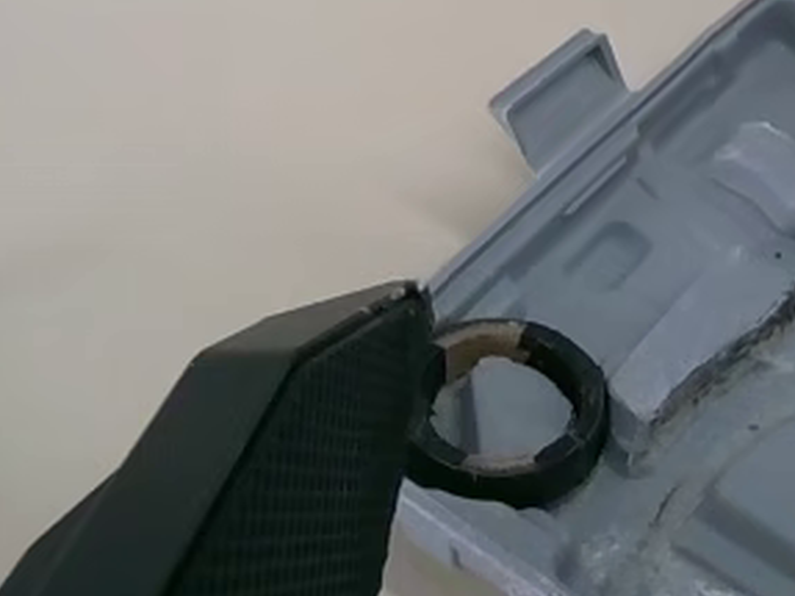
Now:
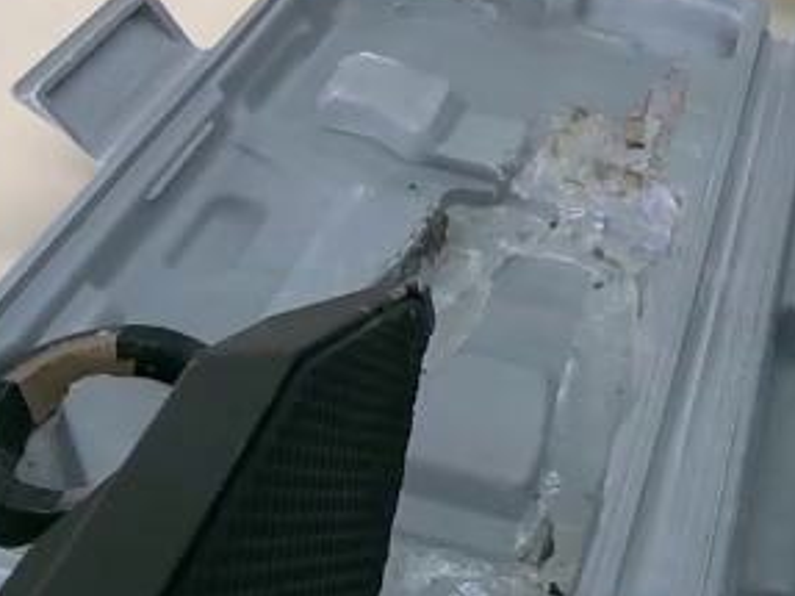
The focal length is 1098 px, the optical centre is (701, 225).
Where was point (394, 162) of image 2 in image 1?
[767, 228]
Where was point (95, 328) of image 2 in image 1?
[507, 317]
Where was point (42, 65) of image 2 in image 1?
[513, 87]
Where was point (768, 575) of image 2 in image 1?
out of view
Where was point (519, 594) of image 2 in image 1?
out of view
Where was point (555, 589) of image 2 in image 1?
out of view
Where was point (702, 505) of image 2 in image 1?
out of view
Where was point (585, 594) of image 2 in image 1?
out of view
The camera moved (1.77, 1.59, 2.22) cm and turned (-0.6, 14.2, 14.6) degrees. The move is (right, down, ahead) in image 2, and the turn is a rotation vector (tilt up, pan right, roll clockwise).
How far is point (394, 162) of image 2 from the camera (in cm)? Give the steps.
In image 1: (767, 228)
Lens distortion: small
With the camera's turn undone = (767, 228) rotated by (0.6, -14.2, -14.6) degrees = (492, 235)
Shift in x = 492 - 394 = 98 px
Pixels from centre = 492 - 701 = -209 px
Depth = (focal length * move right - pixels from centre * move ahead) / shift = (1098 * 1.77 - (-209) * 2.22) / 98 = (1943.46 - (-463.98)) / 98 = 2407.44 / 98 = 24.6 cm
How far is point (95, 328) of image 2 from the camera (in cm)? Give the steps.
In image 1: (507, 317)
Lens distortion: small
With the camera's turn undone = (507, 317) rotated by (0.6, -14.2, -14.6) degrees = (242, 398)
Shift in x = 242 - 95 = 147 px
Pixels from centre = 242 - 701 = -459 px
Depth = (focal length * move right - pixels from centre * move ahead) / shift = (1098 * 1.77 - (-459) * 2.22) / 147 = (1943.46 - (-1018.98)) / 147 = 2962.44 / 147 = 20.2 cm
